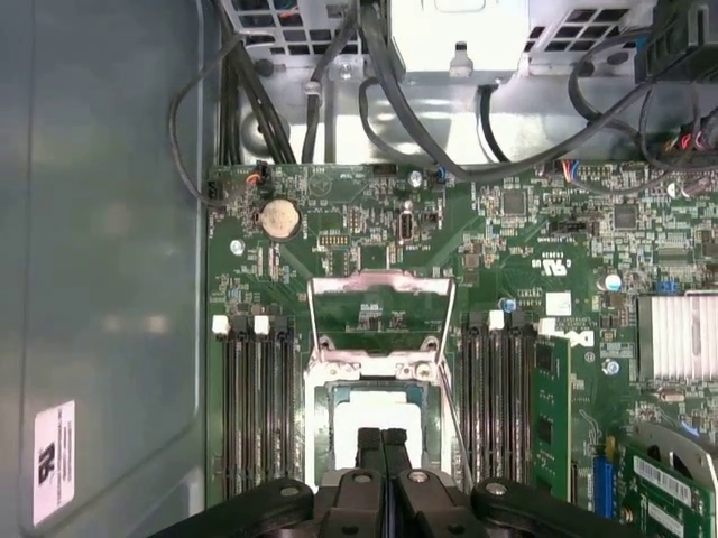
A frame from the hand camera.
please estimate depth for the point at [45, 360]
Roughly 12.1cm.
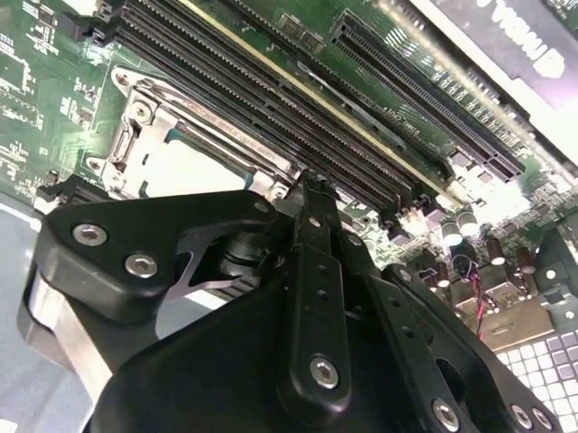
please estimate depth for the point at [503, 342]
Roughly 17.3cm.
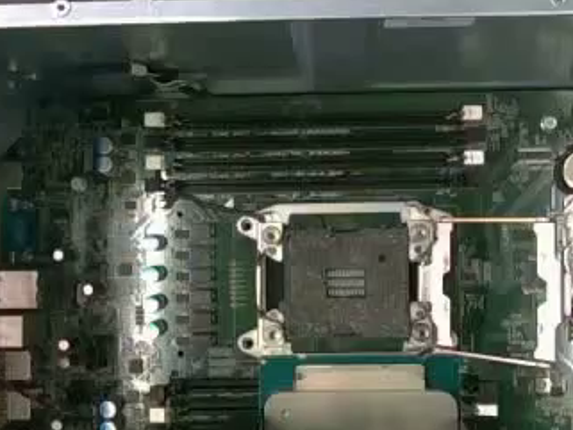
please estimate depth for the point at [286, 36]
Roughly 25.4cm.
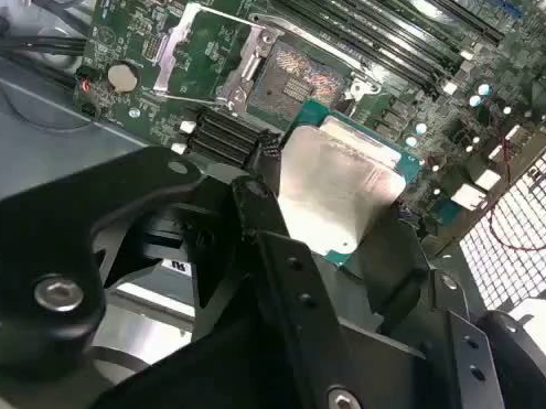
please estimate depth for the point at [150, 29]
Roughly 30.0cm.
